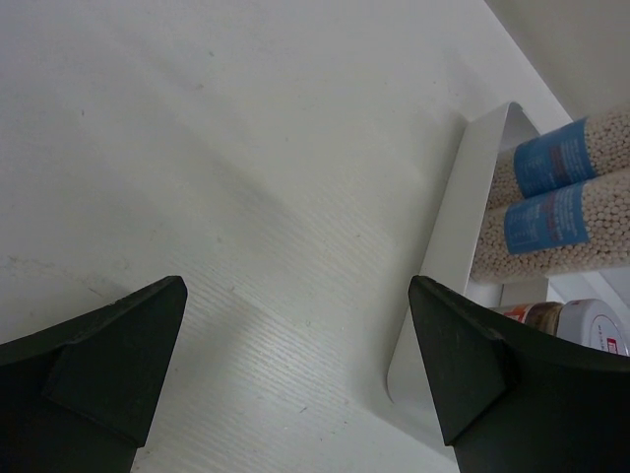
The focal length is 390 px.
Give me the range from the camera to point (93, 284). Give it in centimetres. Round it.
16 centimetres
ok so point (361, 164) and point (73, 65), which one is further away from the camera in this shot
point (361, 164)
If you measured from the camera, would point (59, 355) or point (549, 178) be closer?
point (59, 355)
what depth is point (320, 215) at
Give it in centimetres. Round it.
24 centimetres
